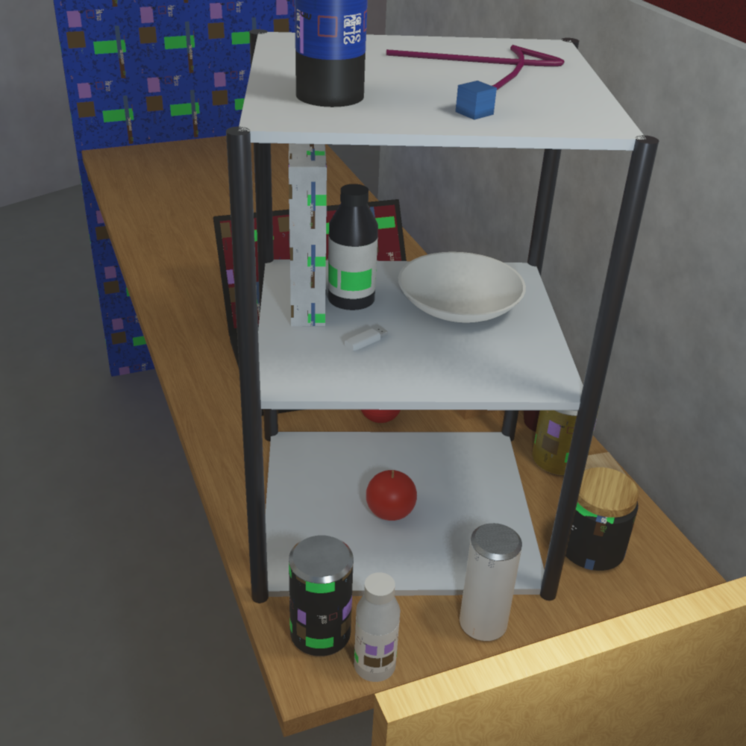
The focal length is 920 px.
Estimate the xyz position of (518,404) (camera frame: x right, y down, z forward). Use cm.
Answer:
(14.3, 3.1, 90.4)

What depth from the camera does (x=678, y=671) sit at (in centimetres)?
61.9

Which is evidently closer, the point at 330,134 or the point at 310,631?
the point at 330,134

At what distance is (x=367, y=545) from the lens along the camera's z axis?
1.11 metres

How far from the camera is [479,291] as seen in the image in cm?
106.9

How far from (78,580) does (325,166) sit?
4.186 ft

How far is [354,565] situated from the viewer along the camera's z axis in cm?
107.9

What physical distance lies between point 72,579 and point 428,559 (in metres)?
1.05

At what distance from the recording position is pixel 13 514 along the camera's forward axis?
6.603ft

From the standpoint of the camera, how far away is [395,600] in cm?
91.9

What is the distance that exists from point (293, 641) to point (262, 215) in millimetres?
482

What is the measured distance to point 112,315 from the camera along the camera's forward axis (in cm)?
234.3

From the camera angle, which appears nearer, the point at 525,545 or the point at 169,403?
the point at 525,545

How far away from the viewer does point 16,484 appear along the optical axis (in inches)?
82.29

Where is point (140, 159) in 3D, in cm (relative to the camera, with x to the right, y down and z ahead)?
(-51.8, -47.7, 205.8)

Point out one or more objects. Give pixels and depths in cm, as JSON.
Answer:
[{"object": "jar", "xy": [603, 519], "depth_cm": 104.9}, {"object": "plug", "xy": [365, 339], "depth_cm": 96.7}]

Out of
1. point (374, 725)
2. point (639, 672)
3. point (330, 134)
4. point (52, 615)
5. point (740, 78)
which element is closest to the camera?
point (374, 725)

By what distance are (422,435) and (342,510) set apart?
188 mm
